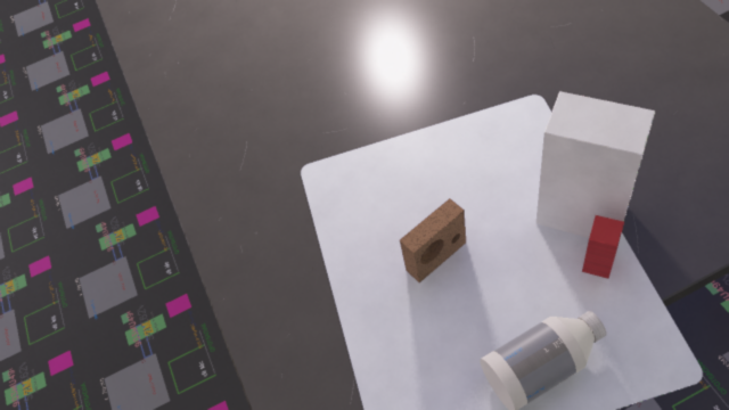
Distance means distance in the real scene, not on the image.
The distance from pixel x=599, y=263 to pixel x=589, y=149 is 0.144 m.
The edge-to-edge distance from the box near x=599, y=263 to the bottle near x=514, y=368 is 0.062 m.
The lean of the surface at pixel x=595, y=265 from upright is 0 deg.
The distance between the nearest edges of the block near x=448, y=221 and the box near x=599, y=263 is 0.135 m.
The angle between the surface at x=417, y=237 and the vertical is 90 deg.
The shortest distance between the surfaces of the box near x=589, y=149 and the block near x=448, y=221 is 0.086 m.
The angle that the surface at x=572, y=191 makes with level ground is 90 deg.
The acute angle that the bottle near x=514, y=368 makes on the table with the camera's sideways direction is 29 deg.
